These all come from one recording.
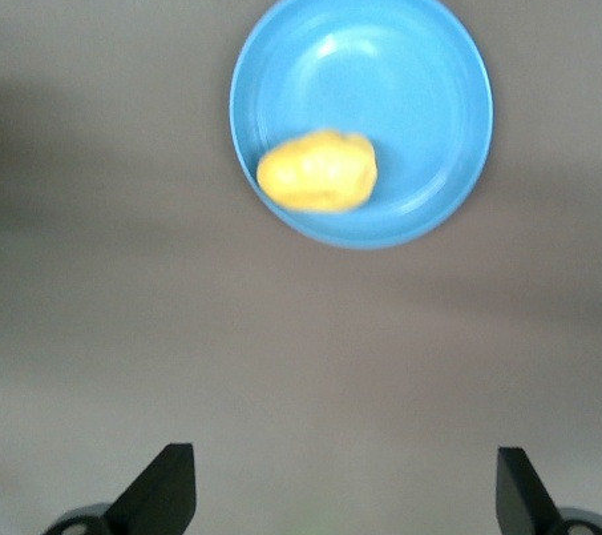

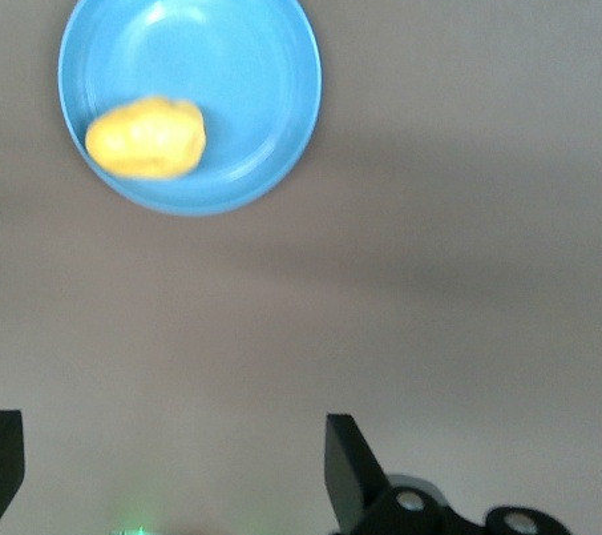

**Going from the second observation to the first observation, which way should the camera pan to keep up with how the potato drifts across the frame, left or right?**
Right

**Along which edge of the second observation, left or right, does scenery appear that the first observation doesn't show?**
Right

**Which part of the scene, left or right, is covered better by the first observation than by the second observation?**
Left

